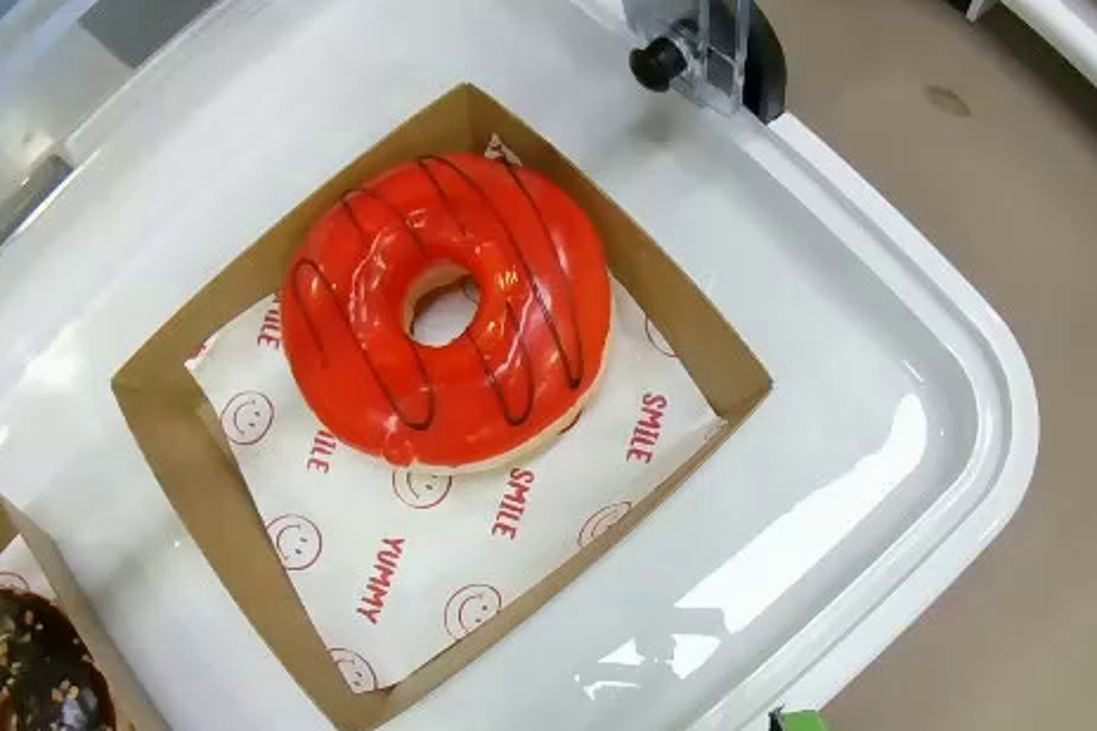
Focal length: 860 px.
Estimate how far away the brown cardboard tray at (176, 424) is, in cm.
23.9
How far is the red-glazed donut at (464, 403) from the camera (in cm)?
23.7
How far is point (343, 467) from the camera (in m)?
0.254
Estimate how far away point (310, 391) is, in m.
0.231
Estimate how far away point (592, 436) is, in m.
0.244
